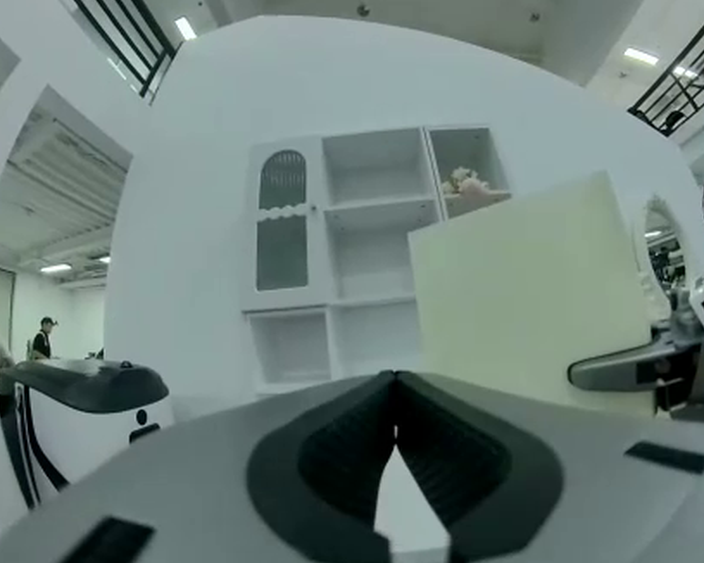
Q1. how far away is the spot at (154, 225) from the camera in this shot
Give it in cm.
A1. I'd say 118.3 cm.

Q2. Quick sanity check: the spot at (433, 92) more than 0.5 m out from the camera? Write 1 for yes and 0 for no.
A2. 1

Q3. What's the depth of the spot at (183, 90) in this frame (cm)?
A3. It's about 137.3 cm away.

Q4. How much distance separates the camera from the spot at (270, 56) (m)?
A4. Approximately 1.337 m.

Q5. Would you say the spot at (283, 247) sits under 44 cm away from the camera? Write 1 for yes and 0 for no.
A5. 0

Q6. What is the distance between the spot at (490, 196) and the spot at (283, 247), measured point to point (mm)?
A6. They're about 709 mm apart.

